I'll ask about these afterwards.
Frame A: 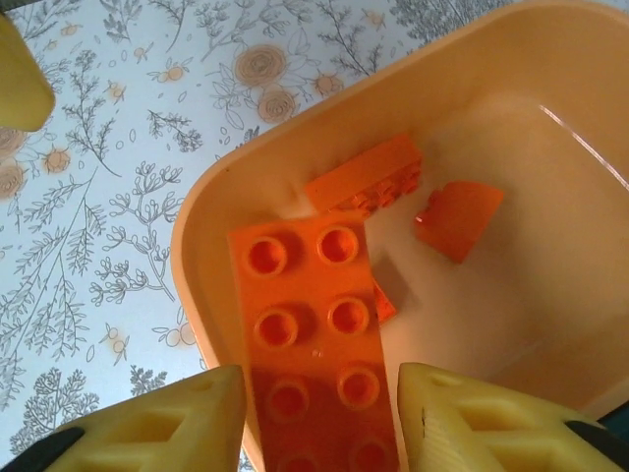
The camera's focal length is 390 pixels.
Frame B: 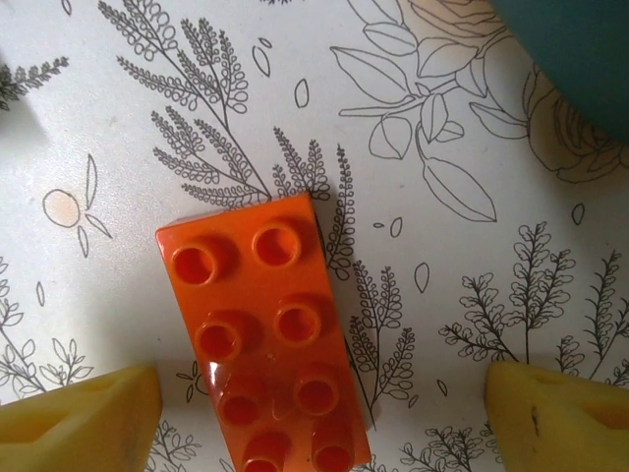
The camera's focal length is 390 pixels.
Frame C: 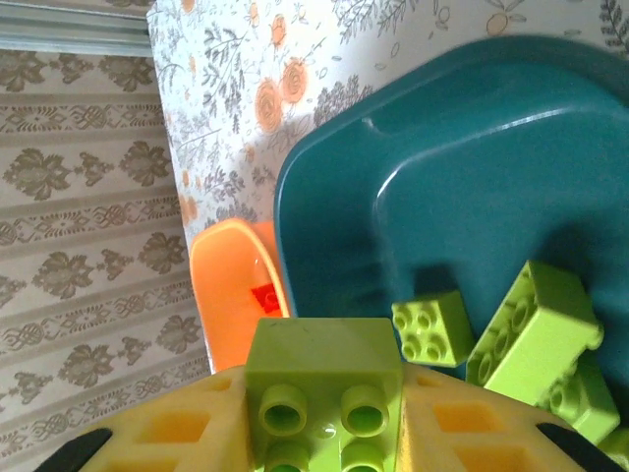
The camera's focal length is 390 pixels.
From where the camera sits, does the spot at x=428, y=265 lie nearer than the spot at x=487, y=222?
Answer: Nope
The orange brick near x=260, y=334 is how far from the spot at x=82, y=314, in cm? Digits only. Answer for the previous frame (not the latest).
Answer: 4.5
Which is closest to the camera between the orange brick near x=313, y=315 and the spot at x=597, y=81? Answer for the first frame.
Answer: orange brick near x=313, y=315
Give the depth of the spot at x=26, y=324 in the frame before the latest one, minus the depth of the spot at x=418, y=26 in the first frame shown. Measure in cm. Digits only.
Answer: -18.7
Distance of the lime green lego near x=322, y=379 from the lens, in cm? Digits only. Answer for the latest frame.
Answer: 7.5
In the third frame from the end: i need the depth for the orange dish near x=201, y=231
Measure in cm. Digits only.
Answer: 18.2
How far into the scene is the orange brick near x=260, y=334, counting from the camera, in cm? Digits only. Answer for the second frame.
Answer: 7.9
